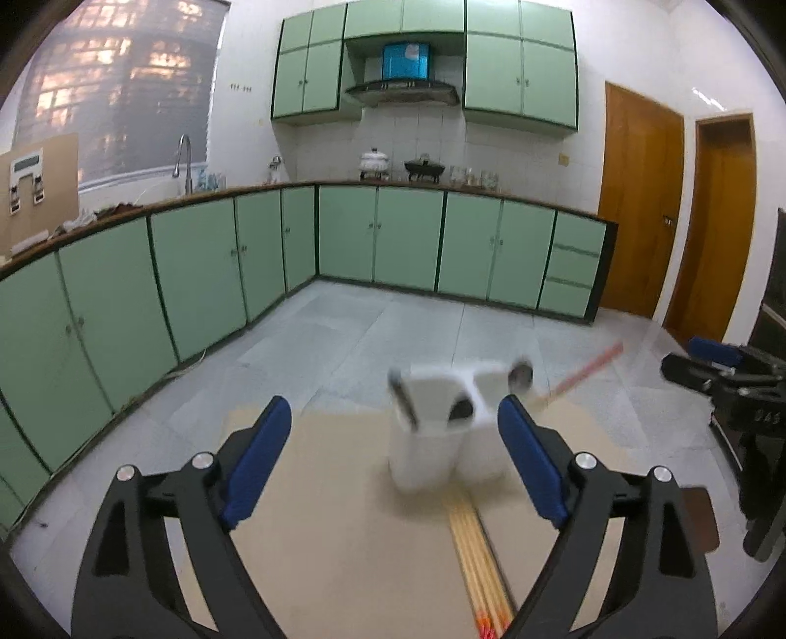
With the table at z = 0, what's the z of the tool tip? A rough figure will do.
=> The tips are 21 centimetres up.
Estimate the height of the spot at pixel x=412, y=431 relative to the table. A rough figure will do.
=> It's 12 centimetres up.
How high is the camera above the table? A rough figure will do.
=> The camera is at 30 centimetres.
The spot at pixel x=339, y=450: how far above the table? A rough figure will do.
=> It's 0 centimetres up.
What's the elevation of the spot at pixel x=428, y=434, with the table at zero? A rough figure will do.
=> Its height is 12 centimetres.
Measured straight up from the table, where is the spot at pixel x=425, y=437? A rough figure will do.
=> Its height is 11 centimetres.
